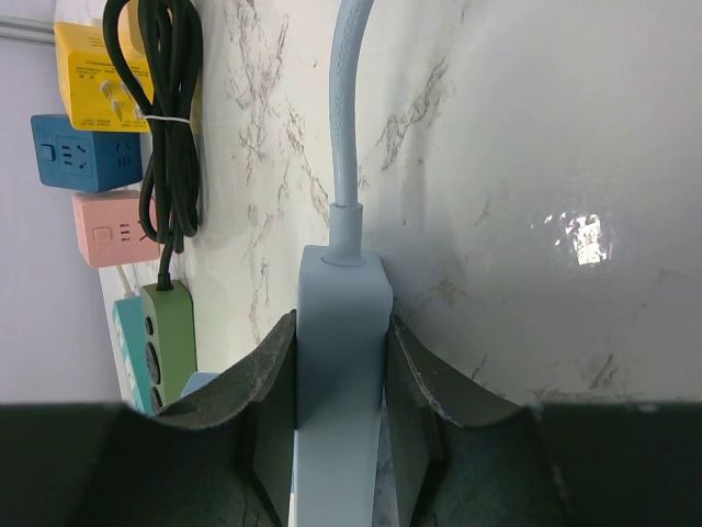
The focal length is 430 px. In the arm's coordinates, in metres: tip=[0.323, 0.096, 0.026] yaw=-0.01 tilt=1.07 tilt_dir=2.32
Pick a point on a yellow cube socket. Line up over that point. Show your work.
Yellow cube socket: at (93, 71)
Spot straight below the gripper: (383, 314)
Offset right in the picture ≈ -0.260 m
Offset up in the picture ≈ 0.132 m
Picture right, in the arm's axes = (cos(yaw), sin(yaw)) = (cos(-0.01), sin(-0.01)) = (1.000, -0.010)
Picture up, in the arm's axes = (-sin(yaw), cos(yaw)) = (0.010, 1.000)
Move = offset right * picture right + offset up * picture up = -0.260 * (1.000, -0.010) + 0.132 * (0.010, 1.000) = (-0.259, 0.135) m
Goal = tip + move = (0.323, 0.096) + (-0.259, 0.135) = (0.064, 0.231) m
Length of the move = sqrt((-0.259)^2 + 0.135^2) = 0.292 m
Lined up before the move (within 0.02 m)? 0.292 >= 0.02, so no
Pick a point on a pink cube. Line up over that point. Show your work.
Pink cube: at (111, 231)
Spot straight below the gripper: (383, 314)
Offset right in the picture ≈ -0.307 m
Offset up in the picture ≈ 0.012 m
Picture right, in the arm's axes = (cos(yaw), sin(yaw)) = (cos(-0.01), sin(-0.01)) = (1.000, -0.010)
Picture up, in the arm's axes = (-sin(yaw), cos(yaw)) = (0.010, 1.000)
Move = offset right * picture right + offset up * picture up = -0.307 * (1.000, -0.010) + 0.012 * (0.010, 1.000) = (-0.307, 0.015) m
Goal = tip + move = (0.323, 0.096) + (-0.307, 0.015) = (0.016, 0.111) m
Length of the move = sqrt((-0.307)^2 + 0.015^2) = 0.307 m
Lined up before the move (within 0.02 m)? 0.307 >= 0.02, so no
